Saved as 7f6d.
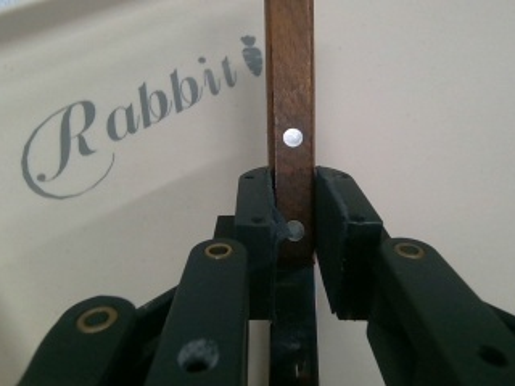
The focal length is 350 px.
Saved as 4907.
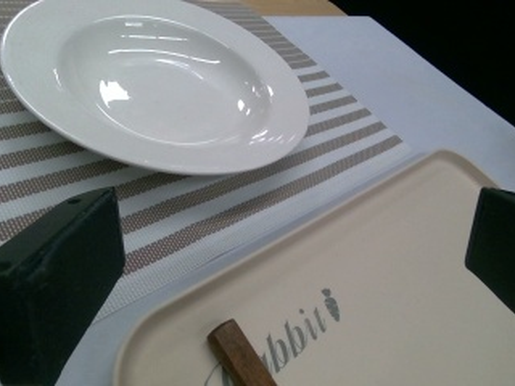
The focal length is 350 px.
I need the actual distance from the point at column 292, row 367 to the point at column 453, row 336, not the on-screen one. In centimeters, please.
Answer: 12.0 cm
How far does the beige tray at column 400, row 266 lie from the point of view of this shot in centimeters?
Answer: 25.0 cm
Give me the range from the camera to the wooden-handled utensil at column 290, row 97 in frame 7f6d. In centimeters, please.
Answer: 9.3 cm
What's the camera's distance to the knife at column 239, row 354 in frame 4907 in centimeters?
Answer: 16.3 cm
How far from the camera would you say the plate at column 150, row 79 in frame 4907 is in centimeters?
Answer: 28.1 cm
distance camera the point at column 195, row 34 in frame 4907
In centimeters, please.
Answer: 31.5 cm
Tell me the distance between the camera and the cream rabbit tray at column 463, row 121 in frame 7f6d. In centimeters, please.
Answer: 15.9 cm
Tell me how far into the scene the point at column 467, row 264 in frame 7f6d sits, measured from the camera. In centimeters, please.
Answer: 13.7 cm
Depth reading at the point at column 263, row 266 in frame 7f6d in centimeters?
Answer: 7.5 cm
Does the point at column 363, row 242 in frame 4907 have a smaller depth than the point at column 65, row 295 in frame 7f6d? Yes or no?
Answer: no
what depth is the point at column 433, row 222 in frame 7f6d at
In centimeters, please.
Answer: 14.0 cm
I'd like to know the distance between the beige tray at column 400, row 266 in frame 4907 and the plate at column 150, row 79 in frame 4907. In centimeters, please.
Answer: 23.9 cm
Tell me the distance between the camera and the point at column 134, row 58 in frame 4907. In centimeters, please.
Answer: 28.7 cm
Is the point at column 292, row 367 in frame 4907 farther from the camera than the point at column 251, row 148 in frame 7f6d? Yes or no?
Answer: yes
